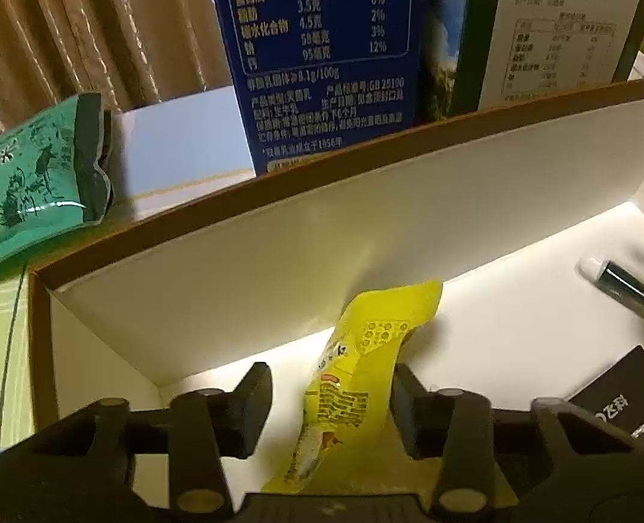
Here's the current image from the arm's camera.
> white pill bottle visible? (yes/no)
No.
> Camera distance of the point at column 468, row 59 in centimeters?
18.7cm.
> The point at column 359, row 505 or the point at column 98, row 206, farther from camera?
The point at column 98, row 206.
